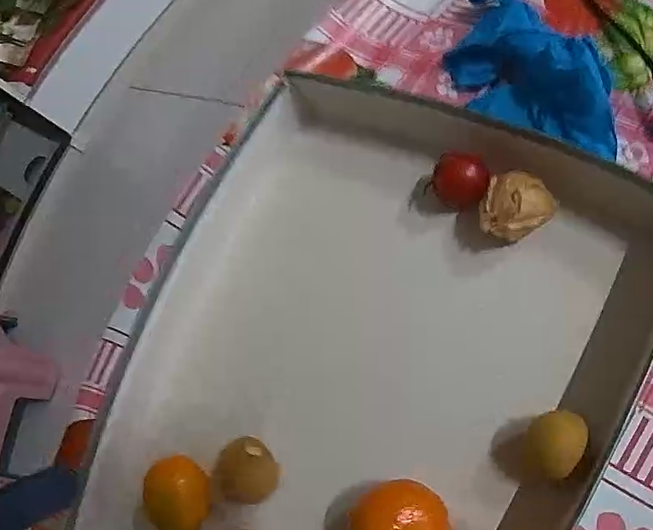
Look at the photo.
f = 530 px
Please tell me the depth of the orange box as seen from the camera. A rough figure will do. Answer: I don't see any orange box in this image.
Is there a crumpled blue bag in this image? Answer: Yes.
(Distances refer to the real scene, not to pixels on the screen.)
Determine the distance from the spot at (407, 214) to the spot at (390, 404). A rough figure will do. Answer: The distance is about 0.09 metres.
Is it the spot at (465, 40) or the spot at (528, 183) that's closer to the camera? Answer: The spot at (528, 183), it seems.
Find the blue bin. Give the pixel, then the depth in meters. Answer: I don't see the blue bin anywhere in the frame.
